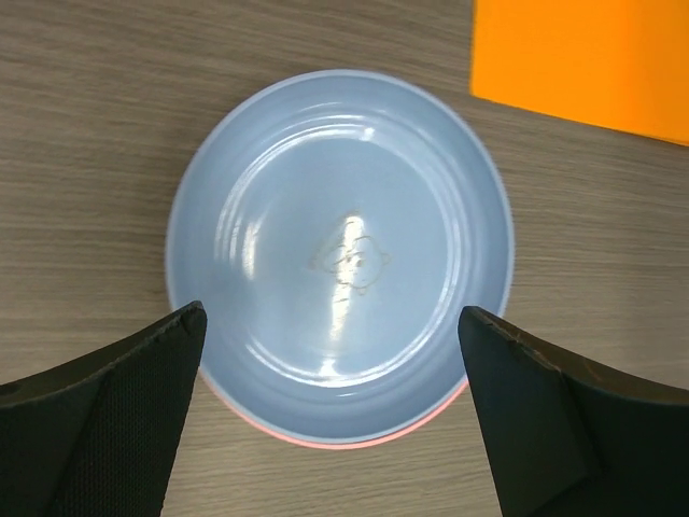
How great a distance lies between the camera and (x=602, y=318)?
0.334 meters

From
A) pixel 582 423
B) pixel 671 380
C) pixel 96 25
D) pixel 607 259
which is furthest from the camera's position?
pixel 671 380

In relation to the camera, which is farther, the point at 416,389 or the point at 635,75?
the point at 635,75

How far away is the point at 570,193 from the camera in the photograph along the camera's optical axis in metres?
0.322

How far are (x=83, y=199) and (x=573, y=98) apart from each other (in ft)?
1.115

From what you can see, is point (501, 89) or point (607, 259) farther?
point (607, 259)

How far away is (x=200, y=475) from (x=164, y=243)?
0.428ft

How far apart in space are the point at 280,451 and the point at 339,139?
18.6 centimetres

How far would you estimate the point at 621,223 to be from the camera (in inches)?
13.40

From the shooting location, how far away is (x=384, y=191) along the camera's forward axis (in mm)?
253

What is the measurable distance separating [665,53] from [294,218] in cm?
34.5

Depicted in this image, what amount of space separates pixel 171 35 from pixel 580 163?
298 mm

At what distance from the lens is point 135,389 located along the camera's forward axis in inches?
3.80

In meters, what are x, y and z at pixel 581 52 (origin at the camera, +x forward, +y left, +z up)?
(0.322, -0.182, 0.161)

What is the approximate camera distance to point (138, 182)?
0.223 metres

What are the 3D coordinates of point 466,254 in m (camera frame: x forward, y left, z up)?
(0.268, -0.077, 0.004)

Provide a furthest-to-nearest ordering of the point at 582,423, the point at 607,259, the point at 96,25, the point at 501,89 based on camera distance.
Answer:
the point at 607,259
the point at 501,89
the point at 96,25
the point at 582,423

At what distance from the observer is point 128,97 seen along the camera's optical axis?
22.1 cm

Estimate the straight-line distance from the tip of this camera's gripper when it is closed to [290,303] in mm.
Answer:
101

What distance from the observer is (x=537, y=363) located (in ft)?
0.306

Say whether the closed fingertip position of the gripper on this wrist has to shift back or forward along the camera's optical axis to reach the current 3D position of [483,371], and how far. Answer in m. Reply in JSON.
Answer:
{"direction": "back", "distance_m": 0.023}

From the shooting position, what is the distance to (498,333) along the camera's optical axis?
4.55 inches

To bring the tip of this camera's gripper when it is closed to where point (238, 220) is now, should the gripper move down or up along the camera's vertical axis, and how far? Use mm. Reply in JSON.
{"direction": "up", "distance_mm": 41}

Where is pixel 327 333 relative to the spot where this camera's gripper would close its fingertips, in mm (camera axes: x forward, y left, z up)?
(100, 7, -24)

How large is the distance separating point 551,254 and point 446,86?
0.146 metres

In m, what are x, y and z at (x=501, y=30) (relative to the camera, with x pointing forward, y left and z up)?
(0.299, -0.111, 0.164)

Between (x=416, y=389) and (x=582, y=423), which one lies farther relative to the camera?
(x=416, y=389)
